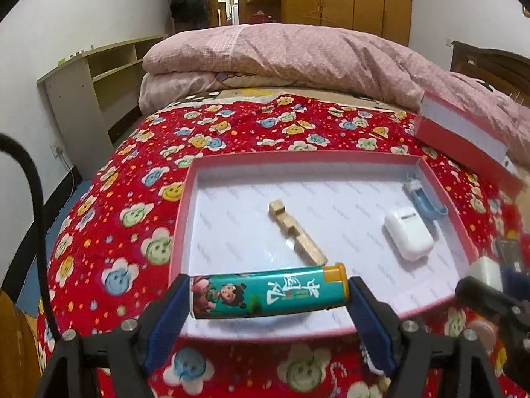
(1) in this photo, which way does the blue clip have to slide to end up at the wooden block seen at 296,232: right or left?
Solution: left
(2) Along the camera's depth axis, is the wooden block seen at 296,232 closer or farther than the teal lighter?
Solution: farther
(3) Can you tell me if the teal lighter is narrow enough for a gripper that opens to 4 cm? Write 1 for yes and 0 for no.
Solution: 1
